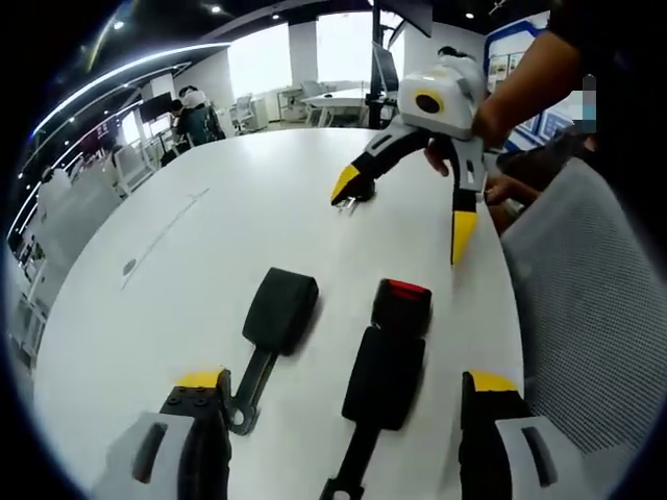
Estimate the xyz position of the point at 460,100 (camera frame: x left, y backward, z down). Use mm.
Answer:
(-98, -126, -139)

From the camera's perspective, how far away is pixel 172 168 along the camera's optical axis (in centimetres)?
58.9

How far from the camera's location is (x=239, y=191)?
37.1 cm

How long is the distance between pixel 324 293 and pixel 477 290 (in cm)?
16.7

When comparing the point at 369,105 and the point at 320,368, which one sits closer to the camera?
the point at 320,368

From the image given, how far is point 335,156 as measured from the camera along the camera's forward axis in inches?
17.46

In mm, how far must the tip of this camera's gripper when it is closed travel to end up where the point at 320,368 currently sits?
66

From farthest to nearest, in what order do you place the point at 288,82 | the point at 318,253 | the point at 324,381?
the point at 288,82, the point at 318,253, the point at 324,381

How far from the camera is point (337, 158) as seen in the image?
43.5 cm

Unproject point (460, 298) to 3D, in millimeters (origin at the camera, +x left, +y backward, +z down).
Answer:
(-122, -206, 34)

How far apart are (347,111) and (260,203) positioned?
8.063 ft

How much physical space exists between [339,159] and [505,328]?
0.422 metres

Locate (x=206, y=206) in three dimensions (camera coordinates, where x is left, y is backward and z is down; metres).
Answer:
(0.257, -0.348, -0.112)

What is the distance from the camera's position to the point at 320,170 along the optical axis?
15.70 inches

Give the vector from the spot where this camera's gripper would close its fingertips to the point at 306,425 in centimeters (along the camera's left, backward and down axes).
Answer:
(3.2, -2.3, 6.7)

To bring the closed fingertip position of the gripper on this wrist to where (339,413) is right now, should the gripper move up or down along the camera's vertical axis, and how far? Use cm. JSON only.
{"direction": "down", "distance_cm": 5.7}

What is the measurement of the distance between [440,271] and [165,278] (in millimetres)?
363

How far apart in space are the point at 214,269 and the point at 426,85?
0.304 meters

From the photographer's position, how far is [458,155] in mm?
173

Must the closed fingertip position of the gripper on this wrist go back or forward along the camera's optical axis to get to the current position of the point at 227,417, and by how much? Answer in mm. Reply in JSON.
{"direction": "back", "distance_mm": 48}

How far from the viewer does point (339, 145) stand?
496 mm

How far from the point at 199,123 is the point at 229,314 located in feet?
8.975

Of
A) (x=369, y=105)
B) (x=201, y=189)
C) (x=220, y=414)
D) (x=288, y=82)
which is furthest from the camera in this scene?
(x=288, y=82)

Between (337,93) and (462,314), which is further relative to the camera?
(337,93)

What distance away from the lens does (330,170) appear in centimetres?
39.4

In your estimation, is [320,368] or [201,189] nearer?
[320,368]

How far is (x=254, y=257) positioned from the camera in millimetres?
255
